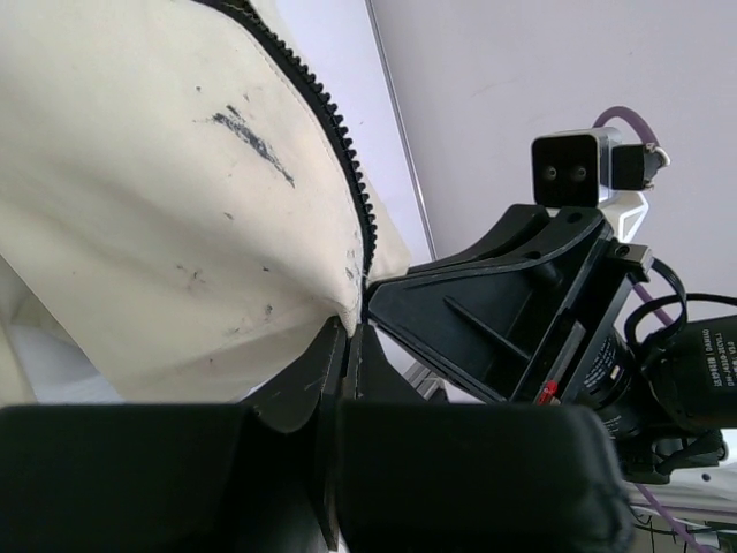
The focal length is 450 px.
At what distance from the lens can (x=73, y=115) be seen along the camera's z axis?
0.121 metres

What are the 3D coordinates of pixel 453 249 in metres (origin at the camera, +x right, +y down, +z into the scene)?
(0.146, -0.054, 0.782)

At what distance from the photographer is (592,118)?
633 mm

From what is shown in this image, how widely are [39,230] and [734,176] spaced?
0.727m

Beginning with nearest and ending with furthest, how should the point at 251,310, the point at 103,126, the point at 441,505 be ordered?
the point at 441,505
the point at 103,126
the point at 251,310

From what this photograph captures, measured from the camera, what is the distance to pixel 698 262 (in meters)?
0.617

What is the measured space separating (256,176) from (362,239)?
0.127ft

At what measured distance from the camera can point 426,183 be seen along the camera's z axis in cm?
77.5

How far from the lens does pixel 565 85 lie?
63.9cm

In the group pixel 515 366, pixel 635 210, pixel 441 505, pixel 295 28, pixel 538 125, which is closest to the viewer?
pixel 441 505

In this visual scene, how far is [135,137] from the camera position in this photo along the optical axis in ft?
0.405

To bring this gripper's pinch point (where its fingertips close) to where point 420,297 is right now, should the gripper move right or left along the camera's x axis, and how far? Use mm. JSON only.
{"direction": "right", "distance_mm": 27}

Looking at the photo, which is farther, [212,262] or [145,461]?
[212,262]

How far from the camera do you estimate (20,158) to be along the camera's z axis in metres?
0.129

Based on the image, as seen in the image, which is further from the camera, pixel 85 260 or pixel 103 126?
pixel 85 260

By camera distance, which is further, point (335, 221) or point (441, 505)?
point (335, 221)

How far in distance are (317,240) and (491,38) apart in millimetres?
670

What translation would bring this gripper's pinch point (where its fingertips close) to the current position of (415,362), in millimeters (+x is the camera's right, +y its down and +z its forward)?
(67, 90, 443)

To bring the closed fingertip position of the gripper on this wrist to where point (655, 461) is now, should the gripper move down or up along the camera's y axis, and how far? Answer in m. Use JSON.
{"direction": "down", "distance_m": 0.096}

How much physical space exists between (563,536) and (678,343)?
0.253 m

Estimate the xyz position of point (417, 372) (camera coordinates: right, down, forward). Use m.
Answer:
(0.065, 0.122, 0.599)

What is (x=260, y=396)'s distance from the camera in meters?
0.084

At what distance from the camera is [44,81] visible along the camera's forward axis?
11.7 cm

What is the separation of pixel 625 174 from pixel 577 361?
0.108 metres

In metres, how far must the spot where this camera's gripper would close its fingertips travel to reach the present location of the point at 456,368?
0.061

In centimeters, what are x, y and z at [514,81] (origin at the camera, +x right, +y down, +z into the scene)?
(21.7, -29.7, 66.9)

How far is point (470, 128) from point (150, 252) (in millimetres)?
660
